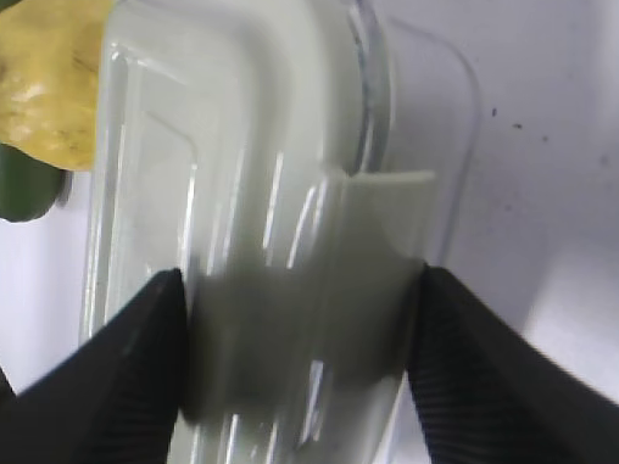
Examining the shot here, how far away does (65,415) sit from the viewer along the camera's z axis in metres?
0.073

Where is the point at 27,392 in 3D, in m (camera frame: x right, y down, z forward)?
(-0.036, 0.020, 0.078)

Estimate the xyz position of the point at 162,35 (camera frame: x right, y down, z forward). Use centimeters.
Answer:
(-3.1, -4.1, 12.2)

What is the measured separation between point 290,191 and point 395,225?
0.061 feet

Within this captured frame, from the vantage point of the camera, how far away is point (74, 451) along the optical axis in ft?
0.214

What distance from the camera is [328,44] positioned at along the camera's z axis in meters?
0.096

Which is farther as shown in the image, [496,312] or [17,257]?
[17,257]

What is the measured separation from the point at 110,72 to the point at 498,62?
0.292 ft

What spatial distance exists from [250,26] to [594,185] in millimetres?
76

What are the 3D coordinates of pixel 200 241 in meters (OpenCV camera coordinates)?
(-0.022, 0.002, 0.119)

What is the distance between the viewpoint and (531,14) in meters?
0.127

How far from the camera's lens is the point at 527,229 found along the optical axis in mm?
135

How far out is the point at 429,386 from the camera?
0.108m

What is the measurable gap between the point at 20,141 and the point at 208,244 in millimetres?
139

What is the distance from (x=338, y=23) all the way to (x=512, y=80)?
0.054 meters

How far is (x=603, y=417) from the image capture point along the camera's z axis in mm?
72

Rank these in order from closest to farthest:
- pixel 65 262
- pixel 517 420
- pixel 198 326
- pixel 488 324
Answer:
pixel 517 420 < pixel 488 324 < pixel 198 326 < pixel 65 262

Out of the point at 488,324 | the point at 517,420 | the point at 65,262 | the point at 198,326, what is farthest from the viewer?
the point at 65,262

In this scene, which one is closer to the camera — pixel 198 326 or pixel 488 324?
pixel 488 324

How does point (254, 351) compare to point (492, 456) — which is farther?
point (254, 351)

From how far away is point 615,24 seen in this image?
11.5 centimetres

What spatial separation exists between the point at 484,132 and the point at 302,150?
59 mm

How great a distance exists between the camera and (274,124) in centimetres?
10.2
